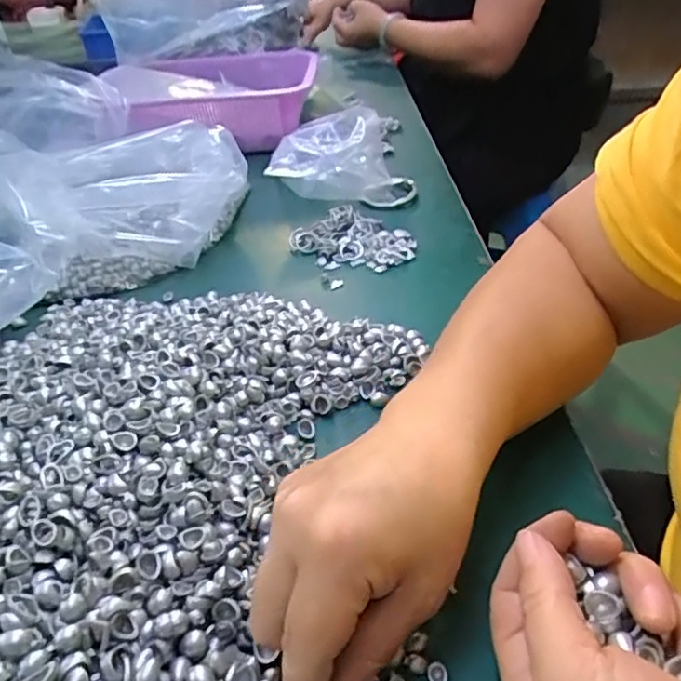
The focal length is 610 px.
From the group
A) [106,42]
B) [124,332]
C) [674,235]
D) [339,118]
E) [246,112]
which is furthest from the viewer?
[106,42]

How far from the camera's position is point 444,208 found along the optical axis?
1.908 feet

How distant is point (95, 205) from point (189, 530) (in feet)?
0.98

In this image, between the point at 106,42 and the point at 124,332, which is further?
the point at 106,42

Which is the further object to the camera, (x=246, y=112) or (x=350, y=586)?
(x=246, y=112)

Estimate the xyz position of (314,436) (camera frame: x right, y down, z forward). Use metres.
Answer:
(-0.015, 0.057, 0.356)

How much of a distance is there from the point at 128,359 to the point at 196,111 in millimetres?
418

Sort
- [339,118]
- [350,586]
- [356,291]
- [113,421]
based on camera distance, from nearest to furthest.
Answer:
[350,586]
[113,421]
[356,291]
[339,118]

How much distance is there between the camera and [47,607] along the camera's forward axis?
0.24 m

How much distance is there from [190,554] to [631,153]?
0.28m

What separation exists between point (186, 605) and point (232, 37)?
765mm

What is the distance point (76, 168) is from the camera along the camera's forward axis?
1.798ft

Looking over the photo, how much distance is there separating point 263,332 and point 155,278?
17.1 centimetres

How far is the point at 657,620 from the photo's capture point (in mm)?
204

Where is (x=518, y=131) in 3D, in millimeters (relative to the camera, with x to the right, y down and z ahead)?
(310, -364, 1055)

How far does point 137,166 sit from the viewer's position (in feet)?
1.93

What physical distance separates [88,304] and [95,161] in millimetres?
154

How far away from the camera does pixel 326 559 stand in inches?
8.09

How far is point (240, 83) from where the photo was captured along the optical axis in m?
0.82

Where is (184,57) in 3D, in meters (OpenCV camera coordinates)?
(-0.212, -0.386, 0.825)

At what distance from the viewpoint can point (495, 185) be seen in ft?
3.67

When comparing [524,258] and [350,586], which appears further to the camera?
[524,258]

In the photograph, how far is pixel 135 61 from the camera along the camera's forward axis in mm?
829
